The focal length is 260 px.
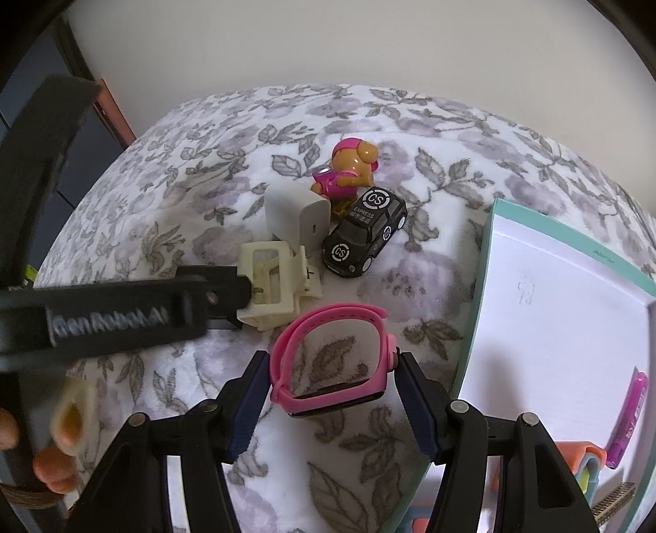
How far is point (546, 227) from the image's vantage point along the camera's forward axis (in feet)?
0.442

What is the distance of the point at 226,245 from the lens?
20.6 cm

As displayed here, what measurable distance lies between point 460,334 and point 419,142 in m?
0.195

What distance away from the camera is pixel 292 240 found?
6.68 inches

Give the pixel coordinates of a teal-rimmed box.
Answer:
(485, 286)

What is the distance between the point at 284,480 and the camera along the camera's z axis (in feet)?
0.354

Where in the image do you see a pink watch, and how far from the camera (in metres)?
[330,357], 0.144 metres

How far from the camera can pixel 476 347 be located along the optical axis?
0.416 ft

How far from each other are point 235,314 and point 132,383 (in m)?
0.131

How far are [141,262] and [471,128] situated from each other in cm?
39.9

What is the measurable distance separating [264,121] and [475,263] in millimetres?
327

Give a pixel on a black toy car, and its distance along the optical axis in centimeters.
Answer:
(364,236), 15.7 centimeters

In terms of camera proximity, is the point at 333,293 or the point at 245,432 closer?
the point at 245,432

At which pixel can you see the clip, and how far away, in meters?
(272, 286), 0.154 meters

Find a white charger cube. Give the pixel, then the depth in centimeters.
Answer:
[297, 215], 15.4 centimeters

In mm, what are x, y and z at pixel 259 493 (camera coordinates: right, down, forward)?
(-42, 134, 104)

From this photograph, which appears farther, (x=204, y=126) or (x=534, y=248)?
(x=204, y=126)

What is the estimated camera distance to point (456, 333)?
0.448ft

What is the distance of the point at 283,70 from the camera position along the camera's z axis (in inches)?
15.35

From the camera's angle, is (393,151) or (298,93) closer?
(393,151)

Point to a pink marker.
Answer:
(627, 416)

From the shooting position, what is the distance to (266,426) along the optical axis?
128 mm

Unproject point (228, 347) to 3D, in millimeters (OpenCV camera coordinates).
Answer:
(-68, 53, 158)
